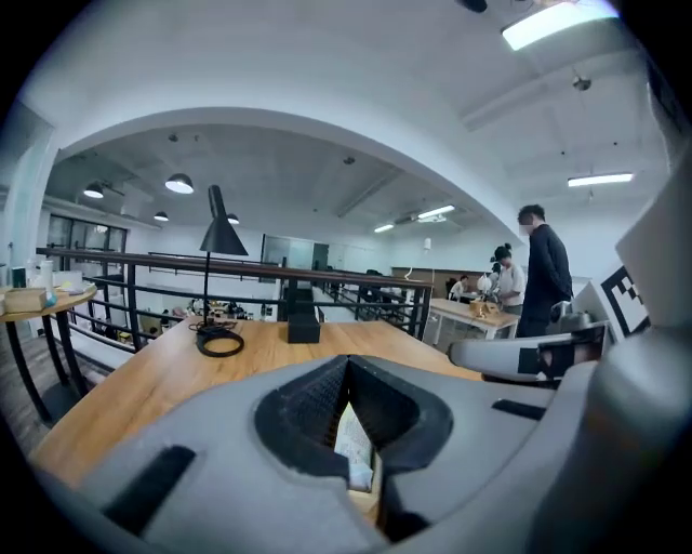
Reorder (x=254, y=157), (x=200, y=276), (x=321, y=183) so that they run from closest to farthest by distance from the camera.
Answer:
(x=254, y=157), (x=321, y=183), (x=200, y=276)

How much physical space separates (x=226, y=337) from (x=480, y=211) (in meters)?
3.104

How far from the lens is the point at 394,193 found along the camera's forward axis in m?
4.365

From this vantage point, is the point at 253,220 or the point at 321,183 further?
the point at 253,220

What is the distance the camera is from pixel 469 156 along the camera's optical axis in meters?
1.670

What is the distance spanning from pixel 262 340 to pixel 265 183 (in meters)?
5.321

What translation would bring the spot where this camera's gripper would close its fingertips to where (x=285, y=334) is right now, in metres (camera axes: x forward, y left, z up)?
(0.486, 0.243, -0.174)

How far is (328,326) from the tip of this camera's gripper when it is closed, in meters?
0.676

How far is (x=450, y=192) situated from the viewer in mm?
1690

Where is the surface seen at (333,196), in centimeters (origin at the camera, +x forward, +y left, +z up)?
(513.9, 42.4, 269.1)

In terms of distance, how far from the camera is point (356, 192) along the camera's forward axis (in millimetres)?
4770

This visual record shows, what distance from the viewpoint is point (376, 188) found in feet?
13.507

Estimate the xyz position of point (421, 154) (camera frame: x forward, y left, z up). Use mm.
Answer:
(1321, -746, 1223)

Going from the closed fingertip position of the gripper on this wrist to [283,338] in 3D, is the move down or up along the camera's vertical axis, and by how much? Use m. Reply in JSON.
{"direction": "down", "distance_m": 0.175}

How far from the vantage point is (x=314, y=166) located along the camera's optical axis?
3.609 m

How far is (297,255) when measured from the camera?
6.982 meters

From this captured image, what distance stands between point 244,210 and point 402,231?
253.31 inches

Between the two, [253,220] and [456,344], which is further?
[253,220]

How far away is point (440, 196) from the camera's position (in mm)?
4001

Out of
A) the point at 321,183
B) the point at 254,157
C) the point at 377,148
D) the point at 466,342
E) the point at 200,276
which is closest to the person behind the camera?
the point at 466,342

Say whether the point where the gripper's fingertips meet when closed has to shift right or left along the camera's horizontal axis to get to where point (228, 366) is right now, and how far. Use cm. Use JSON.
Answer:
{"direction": "left", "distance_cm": 31.6}

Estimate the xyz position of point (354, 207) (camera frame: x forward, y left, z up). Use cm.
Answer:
(520.3, -26.2, 232.1)

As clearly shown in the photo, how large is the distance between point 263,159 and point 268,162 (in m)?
0.166

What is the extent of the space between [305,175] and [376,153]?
11.501 ft

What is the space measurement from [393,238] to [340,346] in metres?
6.975

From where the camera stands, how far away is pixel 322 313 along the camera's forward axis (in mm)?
5223

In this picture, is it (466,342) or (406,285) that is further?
(406,285)
